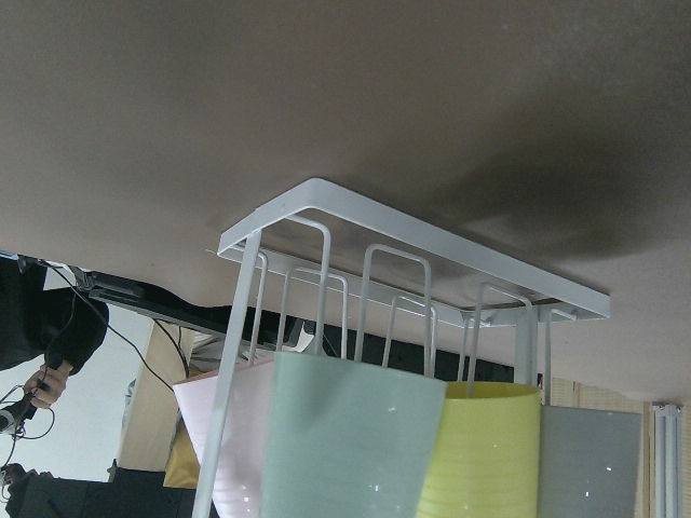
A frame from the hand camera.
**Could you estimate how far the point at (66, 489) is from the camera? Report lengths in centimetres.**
Approx. 100 centimetres.

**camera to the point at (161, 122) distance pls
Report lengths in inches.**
Approx. 8 inches.

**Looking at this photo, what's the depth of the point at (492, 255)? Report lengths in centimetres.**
Approx. 28 centimetres.

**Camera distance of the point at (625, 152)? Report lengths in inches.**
Approx. 7 inches.

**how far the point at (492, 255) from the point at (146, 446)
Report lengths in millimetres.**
Approx. 1035 millimetres.

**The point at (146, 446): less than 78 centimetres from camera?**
No.

